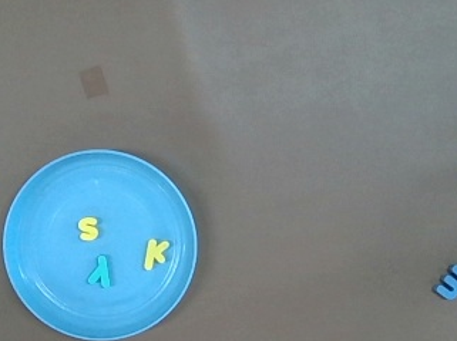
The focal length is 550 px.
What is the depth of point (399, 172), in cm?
58.5
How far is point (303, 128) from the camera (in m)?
0.578
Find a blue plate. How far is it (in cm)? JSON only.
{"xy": [43, 253], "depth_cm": 58.2}
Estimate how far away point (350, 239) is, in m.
0.593
